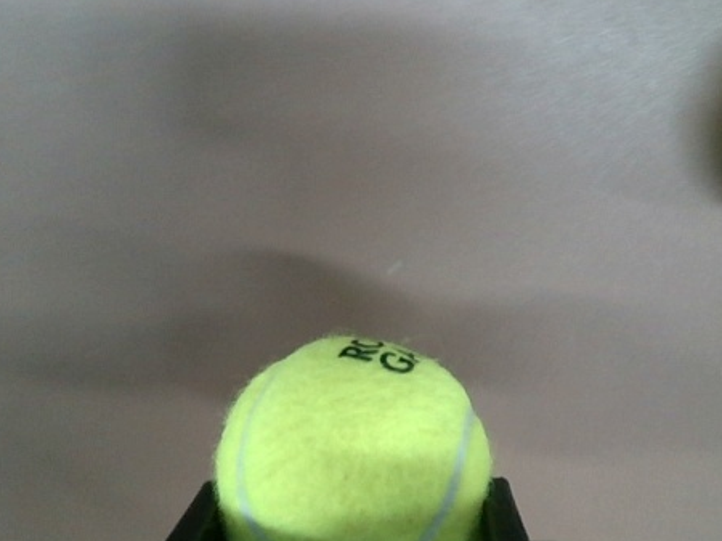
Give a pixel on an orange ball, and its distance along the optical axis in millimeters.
no orange ball visible
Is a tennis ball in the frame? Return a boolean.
true
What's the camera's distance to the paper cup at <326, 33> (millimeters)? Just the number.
not in this picture
